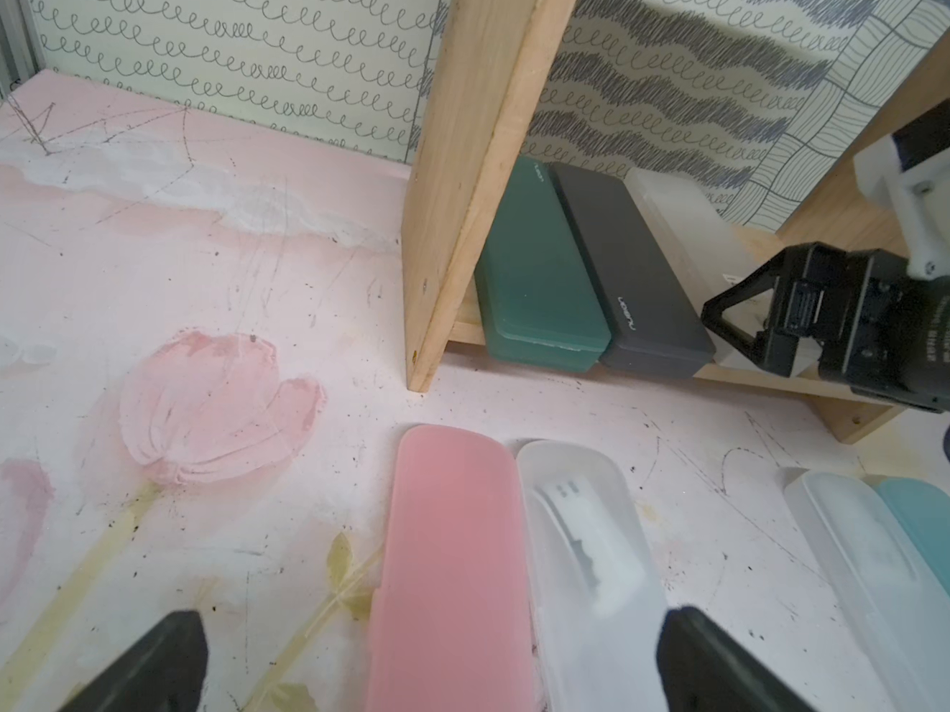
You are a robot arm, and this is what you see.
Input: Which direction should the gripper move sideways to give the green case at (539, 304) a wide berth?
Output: left
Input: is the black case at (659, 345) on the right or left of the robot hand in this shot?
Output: right
